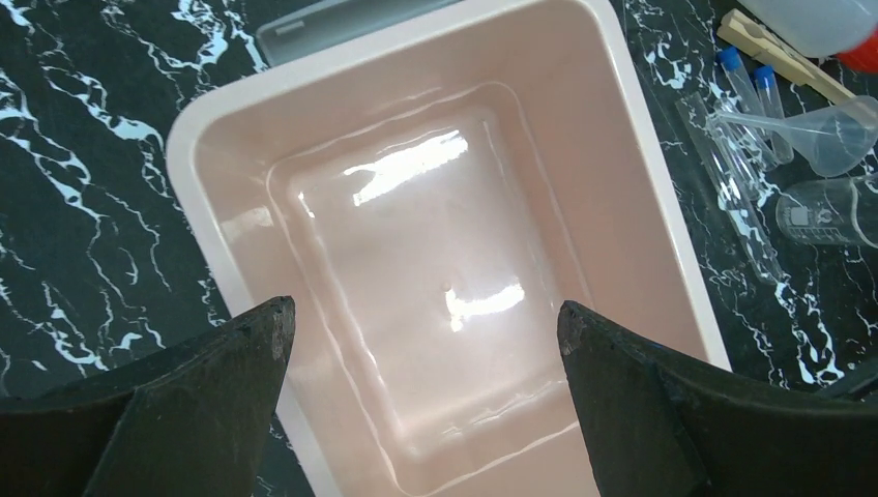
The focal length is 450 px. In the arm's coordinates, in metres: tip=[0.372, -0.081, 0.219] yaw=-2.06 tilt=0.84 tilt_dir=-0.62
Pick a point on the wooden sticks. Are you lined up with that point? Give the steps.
Wooden sticks: at (771, 47)
Spot straight below the gripper: (389, 263)
Error right in the image ≈ 0.302 m
Error up in the image ≈ 0.172 m
Image right, in the arm's axes = (cos(yaw), sin(yaw)) = (cos(-2.06), sin(-2.06)) = (-0.470, -0.883)
Image up, in the arm's axes = (-sin(yaw), cos(yaw)) = (0.883, -0.470)
Move = error right · image right + error up · image up = 0.302 · (-0.470, -0.883) + 0.172 · (0.883, -0.470) = (0.010, -0.348) m
Goal = tip + move = (0.372, -0.081) + (0.010, -0.348) = (0.382, -0.429) m
Distance to move = √(0.010² + (-0.348)²) = 0.348 m
Lined up (within 0.02 m)? 0.348 ≥ 0.02, so no
